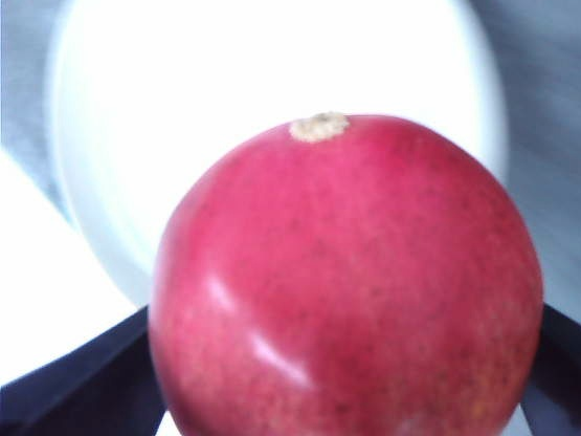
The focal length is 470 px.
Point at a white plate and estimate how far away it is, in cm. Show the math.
Pixel: (199, 40)
Edges: (53, 146), (466, 1)
Size in pixels = √((466 − 53)² + (146 − 1)²) = 438 px
Physical size ≈ 19.5 cm
Distance from the camera = focal length × physical size ÷ size in pixels = 470 × 19.5 ÷ 438 = 20.9 cm
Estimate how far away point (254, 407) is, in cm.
6.6
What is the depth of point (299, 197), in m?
0.075
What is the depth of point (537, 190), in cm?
18.7
